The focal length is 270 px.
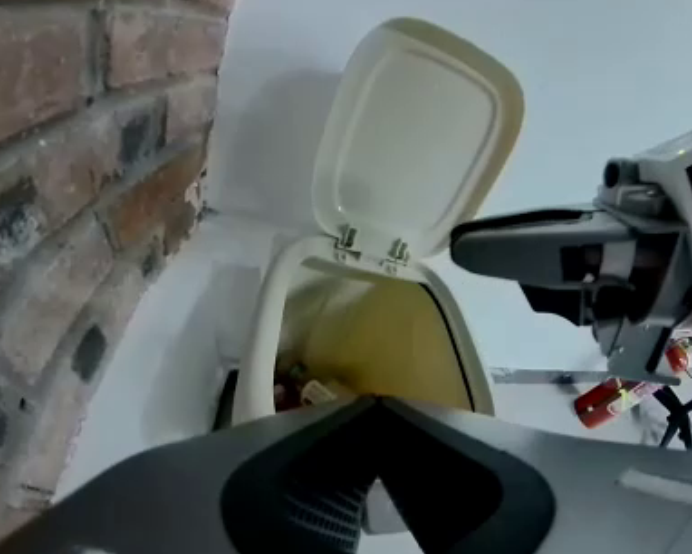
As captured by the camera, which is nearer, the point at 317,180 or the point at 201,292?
the point at 317,180

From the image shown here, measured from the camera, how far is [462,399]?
247 millimetres

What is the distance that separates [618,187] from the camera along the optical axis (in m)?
0.117

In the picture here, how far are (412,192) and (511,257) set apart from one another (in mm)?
170

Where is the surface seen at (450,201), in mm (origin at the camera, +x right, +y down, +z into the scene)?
(117, -85, 286)

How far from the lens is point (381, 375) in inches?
17.53

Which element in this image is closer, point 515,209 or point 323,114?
point 323,114

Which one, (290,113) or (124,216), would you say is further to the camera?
(290,113)

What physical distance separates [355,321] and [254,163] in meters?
0.269

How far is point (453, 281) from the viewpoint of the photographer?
451 millimetres

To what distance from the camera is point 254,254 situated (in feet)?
1.146

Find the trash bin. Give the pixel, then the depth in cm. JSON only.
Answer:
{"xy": [263, 343], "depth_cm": 19.7}

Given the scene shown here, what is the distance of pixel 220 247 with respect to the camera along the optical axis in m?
0.338

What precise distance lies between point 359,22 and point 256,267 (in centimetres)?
29.9

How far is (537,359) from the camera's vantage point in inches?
26.99

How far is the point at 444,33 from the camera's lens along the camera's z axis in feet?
0.568

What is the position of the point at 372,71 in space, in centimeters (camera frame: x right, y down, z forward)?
(2.0, -18.1, 20.4)

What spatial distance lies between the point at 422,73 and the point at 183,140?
24.0 cm
